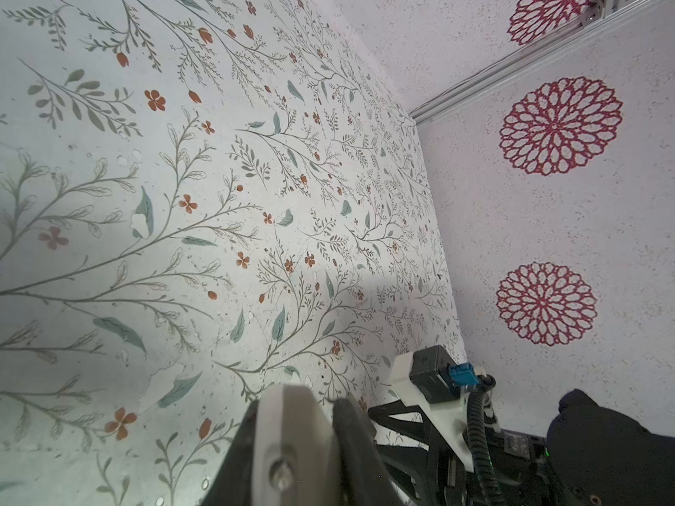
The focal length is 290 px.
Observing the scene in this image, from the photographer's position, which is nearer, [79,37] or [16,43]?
[16,43]

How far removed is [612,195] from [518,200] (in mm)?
152

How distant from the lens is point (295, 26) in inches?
16.45

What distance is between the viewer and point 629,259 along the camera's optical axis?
25.44 inches

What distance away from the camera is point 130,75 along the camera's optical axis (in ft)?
0.642

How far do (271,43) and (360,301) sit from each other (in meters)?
0.330

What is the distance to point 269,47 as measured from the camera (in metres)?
0.351

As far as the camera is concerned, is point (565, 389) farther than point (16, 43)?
Yes

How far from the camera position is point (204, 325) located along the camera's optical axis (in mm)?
203

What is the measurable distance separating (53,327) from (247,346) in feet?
0.415

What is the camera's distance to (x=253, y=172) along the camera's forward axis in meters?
0.280

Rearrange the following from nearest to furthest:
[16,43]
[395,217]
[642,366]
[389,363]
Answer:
[16,43] → [389,363] → [395,217] → [642,366]

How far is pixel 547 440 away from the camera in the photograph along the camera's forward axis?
0.672 feet

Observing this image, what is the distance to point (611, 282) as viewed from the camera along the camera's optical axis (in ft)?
2.154

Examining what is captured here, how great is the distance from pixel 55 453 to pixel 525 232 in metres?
0.848

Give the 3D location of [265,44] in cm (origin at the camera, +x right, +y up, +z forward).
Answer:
(-9.1, 24.1, 34.6)

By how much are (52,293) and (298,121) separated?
30.7 centimetres

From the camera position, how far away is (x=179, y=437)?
175 mm

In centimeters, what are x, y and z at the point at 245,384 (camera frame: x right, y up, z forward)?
(-7.4, -9.7, 22.2)

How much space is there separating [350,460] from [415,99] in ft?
3.028

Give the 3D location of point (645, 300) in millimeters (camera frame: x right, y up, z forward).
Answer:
(567, -83, 630)

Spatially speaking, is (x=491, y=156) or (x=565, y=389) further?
(x=491, y=156)

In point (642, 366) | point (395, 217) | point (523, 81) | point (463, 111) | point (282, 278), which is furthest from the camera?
point (463, 111)
